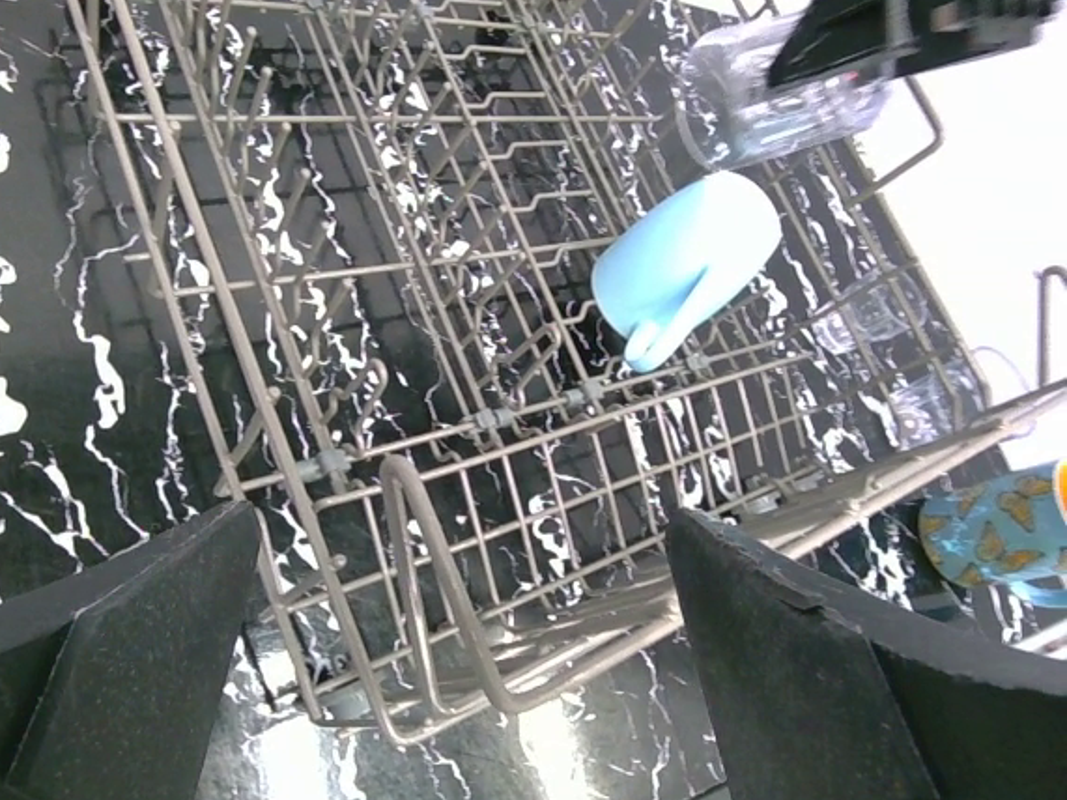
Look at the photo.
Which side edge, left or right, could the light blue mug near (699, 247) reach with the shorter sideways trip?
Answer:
right
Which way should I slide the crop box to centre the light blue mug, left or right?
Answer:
right
